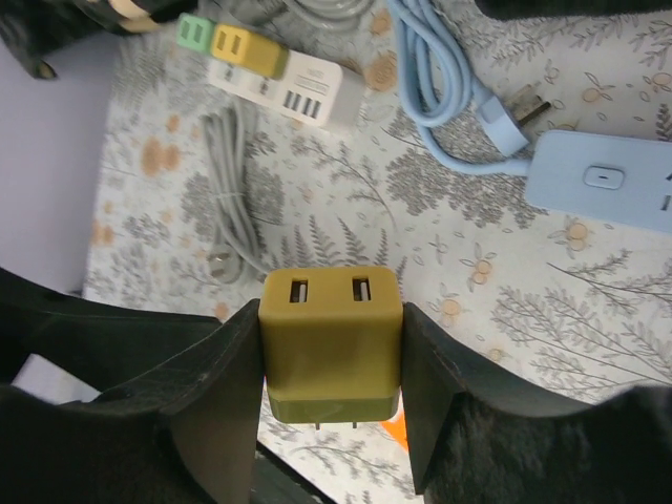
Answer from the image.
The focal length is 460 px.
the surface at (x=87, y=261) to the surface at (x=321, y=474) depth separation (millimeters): 301
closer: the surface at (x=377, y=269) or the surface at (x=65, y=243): surface at (x=377, y=269)
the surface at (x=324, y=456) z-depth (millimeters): 386
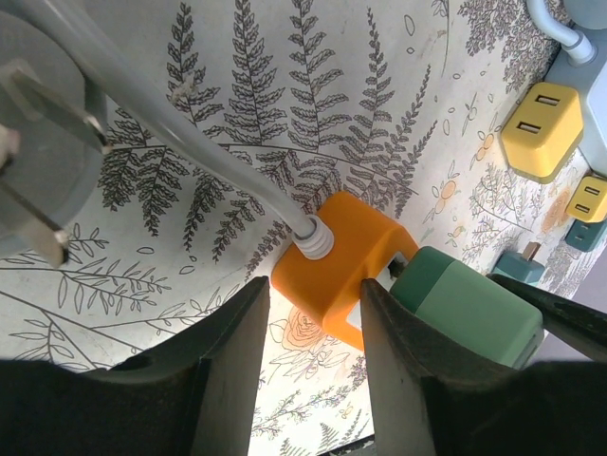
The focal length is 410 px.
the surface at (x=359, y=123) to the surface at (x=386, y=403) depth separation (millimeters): 65
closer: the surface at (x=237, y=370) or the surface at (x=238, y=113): surface at (x=237, y=370)
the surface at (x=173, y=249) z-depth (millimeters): 128
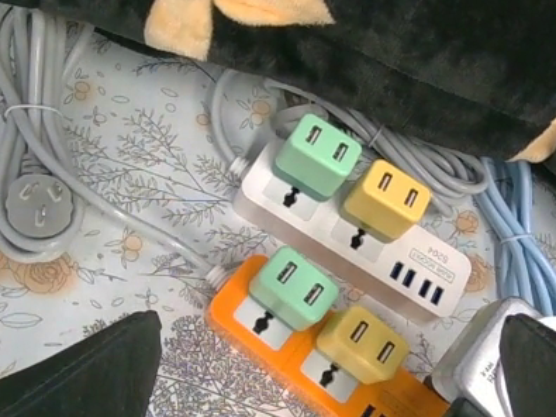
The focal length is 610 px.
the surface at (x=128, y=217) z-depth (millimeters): 379
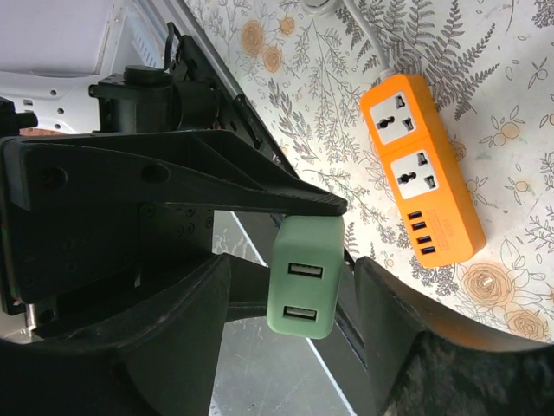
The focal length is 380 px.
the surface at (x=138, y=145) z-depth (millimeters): 155
